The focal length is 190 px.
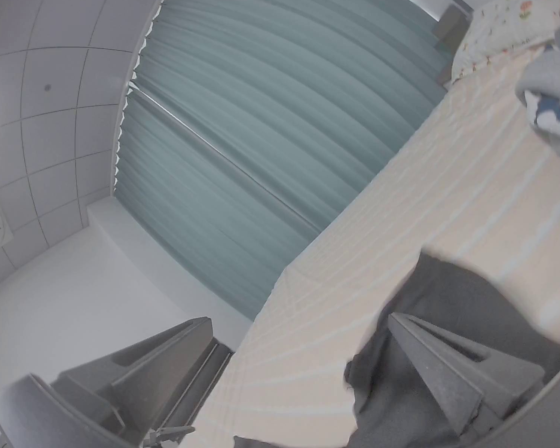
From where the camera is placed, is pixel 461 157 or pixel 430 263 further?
pixel 461 157

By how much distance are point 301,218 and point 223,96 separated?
1.14 m

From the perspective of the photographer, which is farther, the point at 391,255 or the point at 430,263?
the point at 391,255

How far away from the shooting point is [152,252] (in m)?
2.30

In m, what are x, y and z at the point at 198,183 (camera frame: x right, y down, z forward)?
(-0.771, -0.375, 1.743)

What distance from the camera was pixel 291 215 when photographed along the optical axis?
154.0 centimetres

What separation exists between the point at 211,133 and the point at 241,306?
198.7 cm

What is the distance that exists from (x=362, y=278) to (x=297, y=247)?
124.2 cm

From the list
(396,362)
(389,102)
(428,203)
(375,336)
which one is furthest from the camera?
(389,102)

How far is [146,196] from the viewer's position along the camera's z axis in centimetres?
212.5

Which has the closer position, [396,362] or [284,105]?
[396,362]

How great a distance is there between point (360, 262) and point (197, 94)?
1728mm

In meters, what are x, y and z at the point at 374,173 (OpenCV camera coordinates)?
(0.632, -0.338, 1.185)

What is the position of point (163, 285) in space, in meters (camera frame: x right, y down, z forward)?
(-1.431, 0.745, 2.123)

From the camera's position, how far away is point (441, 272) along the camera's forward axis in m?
0.21

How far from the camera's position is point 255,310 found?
90.15 inches

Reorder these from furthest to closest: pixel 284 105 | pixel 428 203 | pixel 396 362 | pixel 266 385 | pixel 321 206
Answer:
1. pixel 321 206
2. pixel 284 105
3. pixel 266 385
4. pixel 428 203
5. pixel 396 362

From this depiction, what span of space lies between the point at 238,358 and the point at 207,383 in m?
1.49

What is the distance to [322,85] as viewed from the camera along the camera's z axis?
106.0 centimetres

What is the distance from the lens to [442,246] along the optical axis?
0.803 ft

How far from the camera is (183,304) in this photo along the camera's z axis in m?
2.12

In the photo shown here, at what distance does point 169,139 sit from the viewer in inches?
64.89

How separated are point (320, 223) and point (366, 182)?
46.9cm
